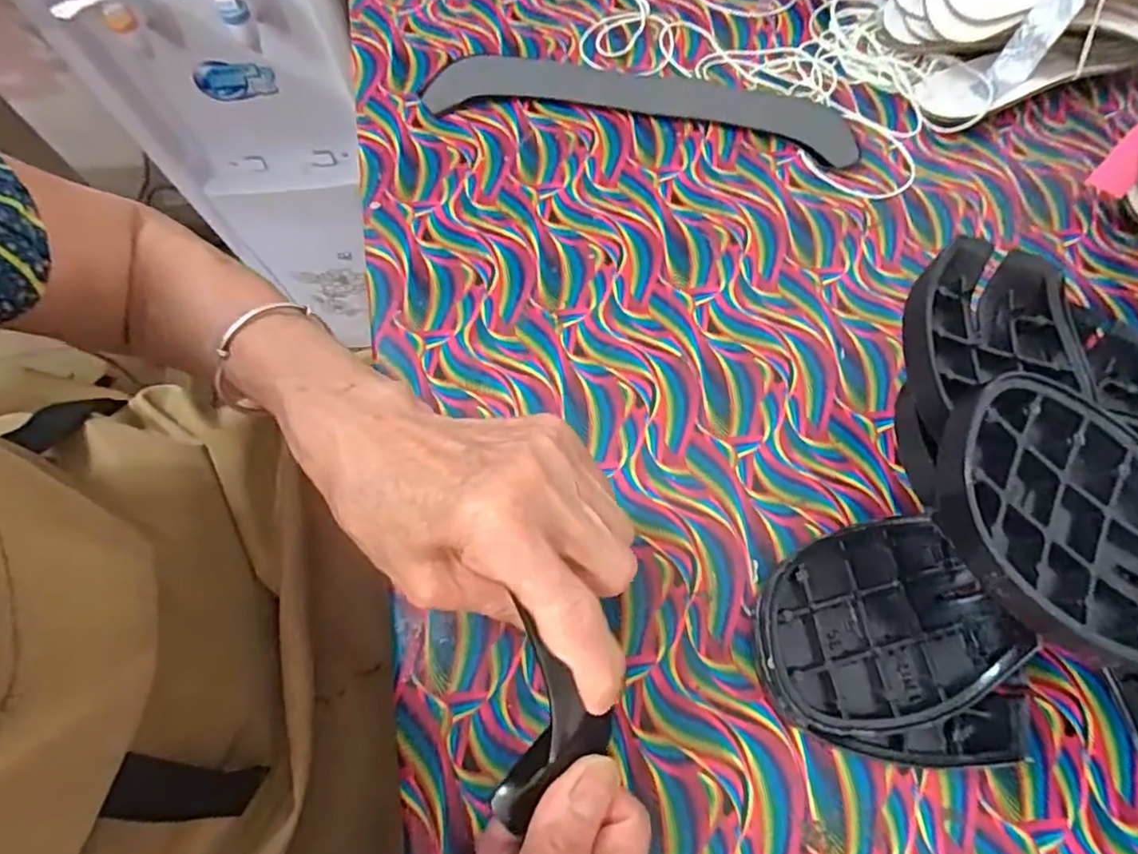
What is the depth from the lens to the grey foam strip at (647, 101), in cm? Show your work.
Edges: (431, 80), (855, 136)
Physical span across the view ≈ 30.0 cm
Apparent span = √((855 - 431)² + (136 - 80)²) = 428 px
Focal length ≈ 620 px
Depth = focal length · physical span / apparent span = 620 · 30.0 / 428 = 43.5 cm
